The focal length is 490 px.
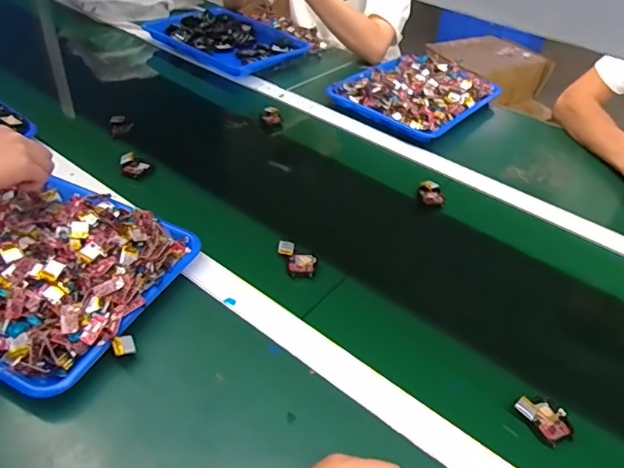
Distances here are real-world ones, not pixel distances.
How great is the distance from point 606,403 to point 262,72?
3.648ft

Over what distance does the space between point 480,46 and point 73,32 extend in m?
1.789

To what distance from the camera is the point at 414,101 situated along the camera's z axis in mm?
903

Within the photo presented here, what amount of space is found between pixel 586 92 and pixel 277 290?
2.331ft

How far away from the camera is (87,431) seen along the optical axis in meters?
0.447

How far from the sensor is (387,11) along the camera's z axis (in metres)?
1.101

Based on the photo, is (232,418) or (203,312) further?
(203,312)

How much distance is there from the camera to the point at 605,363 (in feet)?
3.909

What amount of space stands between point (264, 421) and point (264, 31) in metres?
0.887

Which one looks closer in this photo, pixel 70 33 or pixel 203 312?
pixel 203 312

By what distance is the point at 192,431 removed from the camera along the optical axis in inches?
17.85

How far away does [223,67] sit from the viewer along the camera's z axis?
972 millimetres

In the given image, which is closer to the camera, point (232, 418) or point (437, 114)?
point (232, 418)

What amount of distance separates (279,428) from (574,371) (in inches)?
40.61

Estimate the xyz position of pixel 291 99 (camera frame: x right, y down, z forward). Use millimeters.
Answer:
(-41, -260, 942)

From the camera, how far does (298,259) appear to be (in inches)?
24.38

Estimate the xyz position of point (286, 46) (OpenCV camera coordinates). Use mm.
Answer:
(-55, -403, 1050)

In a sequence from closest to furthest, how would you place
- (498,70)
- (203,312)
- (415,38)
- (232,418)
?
(232,418), (203,312), (498,70), (415,38)

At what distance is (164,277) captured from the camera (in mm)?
551

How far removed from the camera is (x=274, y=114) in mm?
876

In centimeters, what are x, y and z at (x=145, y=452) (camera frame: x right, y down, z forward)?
(-14.7, 19.3, 43.6)

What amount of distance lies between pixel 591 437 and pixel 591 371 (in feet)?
2.848

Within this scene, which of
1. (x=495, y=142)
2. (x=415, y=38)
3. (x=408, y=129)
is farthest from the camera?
(x=415, y=38)
